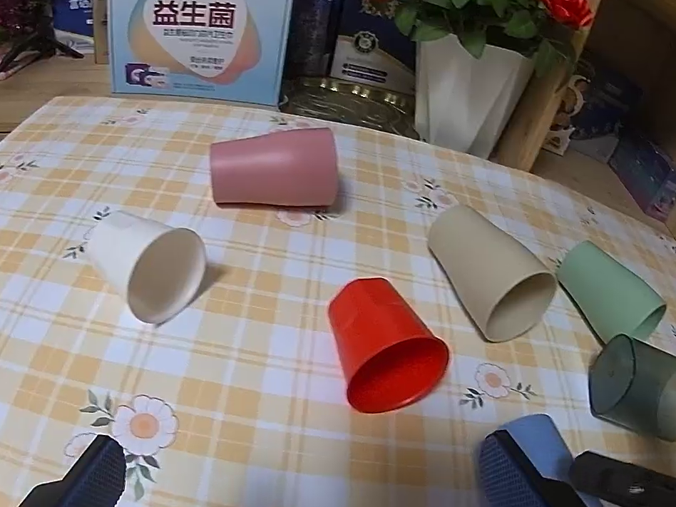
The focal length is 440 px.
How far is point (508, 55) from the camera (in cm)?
42.2
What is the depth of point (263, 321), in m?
0.304
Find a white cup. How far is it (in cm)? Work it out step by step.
Position in the image: (153, 262)
Edges: (113, 288), (186, 228)
Size in the image = √((186 − 113)² + (288 − 228)²) = 94 px
Physical size ≈ 5.9 cm
Distance from the camera = focal length × physical size / size in the image = 440 × 5.9 / 94 = 27.6 cm
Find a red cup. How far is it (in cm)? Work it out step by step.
Position in the image: (403, 362)
Edges: (376, 278), (404, 405)
Size in the image = √((404 − 376)² + (405 − 278)²) = 130 px
Physical size ≈ 8.4 cm
Distance from the camera = focal length × physical size / size in the image = 440 × 8.4 / 130 = 28.4 cm
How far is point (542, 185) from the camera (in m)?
0.525
